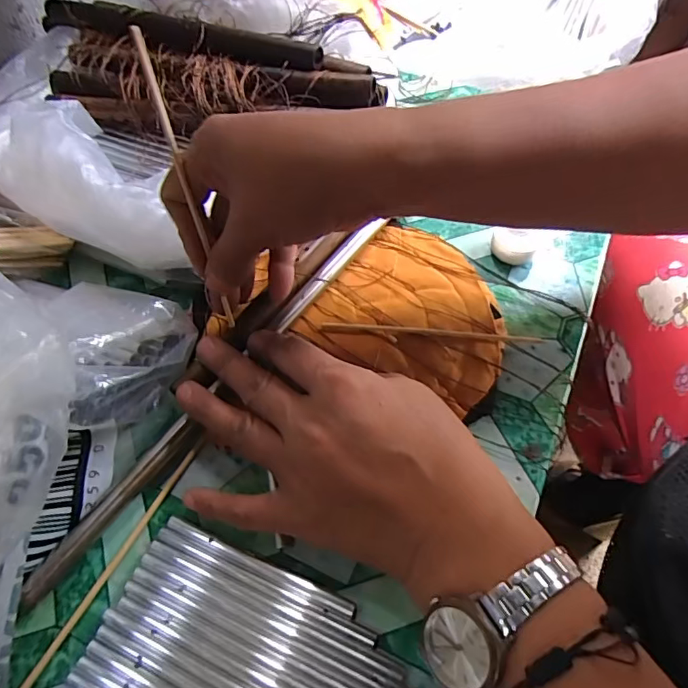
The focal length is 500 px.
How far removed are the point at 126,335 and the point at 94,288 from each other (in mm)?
46

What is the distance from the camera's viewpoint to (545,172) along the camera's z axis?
0.706ft

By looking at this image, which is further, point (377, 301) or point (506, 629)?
point (377, 301)

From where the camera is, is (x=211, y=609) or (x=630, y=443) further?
(x=630, y=443)

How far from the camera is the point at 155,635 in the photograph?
0.713 ft

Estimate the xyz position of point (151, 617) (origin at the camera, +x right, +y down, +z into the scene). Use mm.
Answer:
(-85, 120, 220)

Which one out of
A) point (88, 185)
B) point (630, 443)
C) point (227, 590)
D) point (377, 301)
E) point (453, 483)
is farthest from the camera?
point (630, 443)

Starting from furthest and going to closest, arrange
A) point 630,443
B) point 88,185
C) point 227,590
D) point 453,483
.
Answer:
point 630,443, point 88,185, point 227,590, point 453,483

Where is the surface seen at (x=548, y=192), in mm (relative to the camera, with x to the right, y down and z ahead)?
(92, -68, 226)

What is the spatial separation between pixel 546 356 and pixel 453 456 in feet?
0.360

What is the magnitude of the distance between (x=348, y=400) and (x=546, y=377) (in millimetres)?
130

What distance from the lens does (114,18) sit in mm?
367

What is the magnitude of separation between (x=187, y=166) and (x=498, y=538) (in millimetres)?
213

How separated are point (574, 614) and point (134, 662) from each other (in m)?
0.177

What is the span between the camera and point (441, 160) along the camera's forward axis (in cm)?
20.2

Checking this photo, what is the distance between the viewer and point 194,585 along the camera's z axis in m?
0.228

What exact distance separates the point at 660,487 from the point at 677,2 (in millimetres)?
487

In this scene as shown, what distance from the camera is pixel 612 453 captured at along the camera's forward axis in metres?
0.693

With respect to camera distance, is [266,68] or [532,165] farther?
[266,68]

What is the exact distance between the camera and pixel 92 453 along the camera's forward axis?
10.15 inches

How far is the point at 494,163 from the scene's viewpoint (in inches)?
8.12

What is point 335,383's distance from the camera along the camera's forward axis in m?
0.217

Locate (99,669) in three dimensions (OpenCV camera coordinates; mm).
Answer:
(-101, 135, 208)
